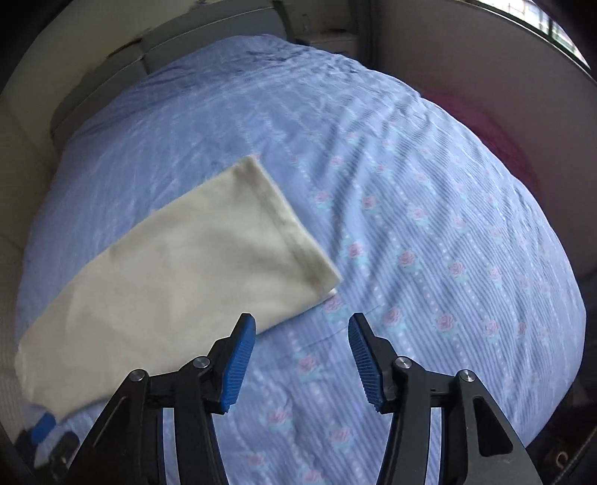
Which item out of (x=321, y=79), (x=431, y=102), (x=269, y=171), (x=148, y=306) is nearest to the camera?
(x=148, y=306)

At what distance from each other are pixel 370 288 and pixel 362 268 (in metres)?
0.024

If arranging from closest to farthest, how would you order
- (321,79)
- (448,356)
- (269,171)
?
(448,356), (269,171), (321,79)

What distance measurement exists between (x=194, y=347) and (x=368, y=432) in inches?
7.97

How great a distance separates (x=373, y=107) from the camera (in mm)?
374

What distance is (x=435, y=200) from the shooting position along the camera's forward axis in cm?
26.4

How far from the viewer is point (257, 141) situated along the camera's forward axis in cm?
35.7

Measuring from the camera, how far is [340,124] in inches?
13.83

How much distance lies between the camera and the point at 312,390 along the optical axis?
0.198 meters

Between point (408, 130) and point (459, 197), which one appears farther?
point (408, 130)

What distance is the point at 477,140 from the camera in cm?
31.8

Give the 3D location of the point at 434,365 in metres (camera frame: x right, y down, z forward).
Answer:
(0.136, 0.111, 0.187)

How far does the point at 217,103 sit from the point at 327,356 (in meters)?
0.606

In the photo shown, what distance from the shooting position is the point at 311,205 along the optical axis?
282 mm

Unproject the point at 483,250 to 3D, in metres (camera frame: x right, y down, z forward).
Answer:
(0.232, -0.007, 0.228)

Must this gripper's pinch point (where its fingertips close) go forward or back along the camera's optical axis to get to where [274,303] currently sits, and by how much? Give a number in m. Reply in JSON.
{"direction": "forward", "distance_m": 0.107}

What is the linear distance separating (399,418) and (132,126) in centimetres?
92.1

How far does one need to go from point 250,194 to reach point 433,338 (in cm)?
28.6

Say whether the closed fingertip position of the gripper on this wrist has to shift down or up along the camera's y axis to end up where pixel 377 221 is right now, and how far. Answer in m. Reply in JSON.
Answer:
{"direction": "up", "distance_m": 0.078}

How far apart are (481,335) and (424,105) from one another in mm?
470

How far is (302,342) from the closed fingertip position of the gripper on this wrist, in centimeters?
10.4

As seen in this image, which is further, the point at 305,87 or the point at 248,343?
the point at 305,87

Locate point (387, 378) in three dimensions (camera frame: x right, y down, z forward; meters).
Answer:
(0.031, 0.044, 0.070)

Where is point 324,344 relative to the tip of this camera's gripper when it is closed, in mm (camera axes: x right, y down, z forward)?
(22, 51, 87)

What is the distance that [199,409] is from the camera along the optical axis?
0.053 m

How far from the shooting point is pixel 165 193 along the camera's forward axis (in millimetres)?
337

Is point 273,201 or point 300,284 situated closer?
point 300,284
